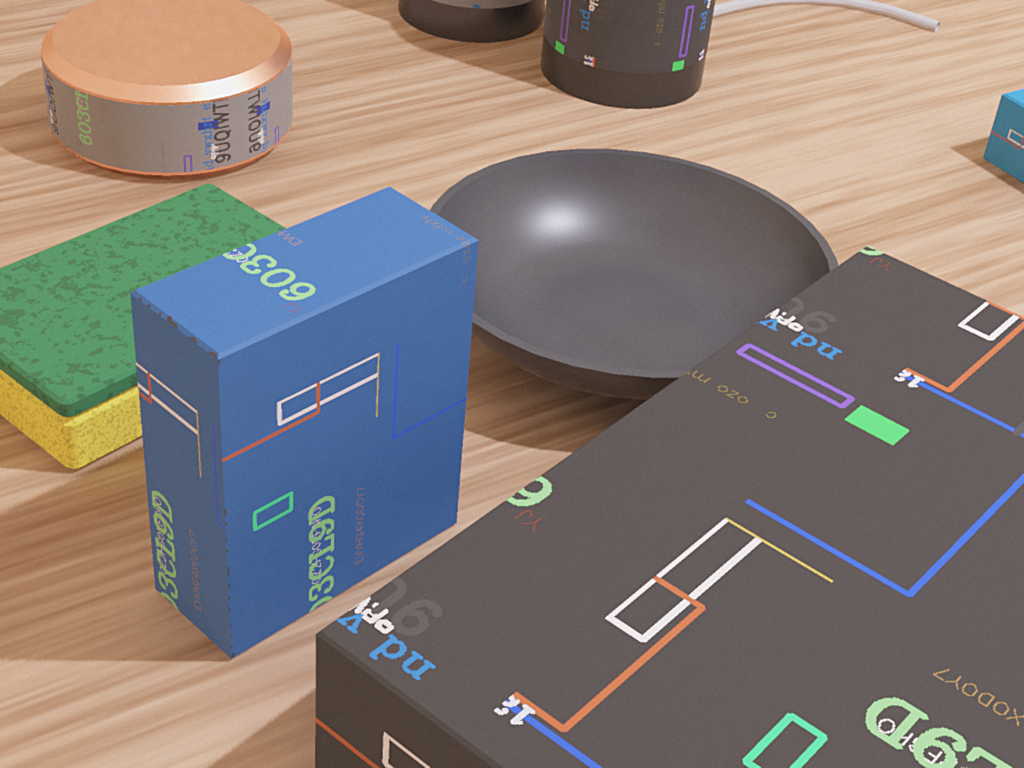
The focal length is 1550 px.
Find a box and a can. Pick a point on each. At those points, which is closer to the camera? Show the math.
Box: at (303, 411), depth ≈ 33.0 cm
Can: at (168, 86), depth ≈ 50.3 cm
Comparison: 33.0 < 50.3
Closer: box
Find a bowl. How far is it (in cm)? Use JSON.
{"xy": [625, 263], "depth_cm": 49.7}
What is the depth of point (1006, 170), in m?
0.574
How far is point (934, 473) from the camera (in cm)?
34.2
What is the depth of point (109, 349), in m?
0.406
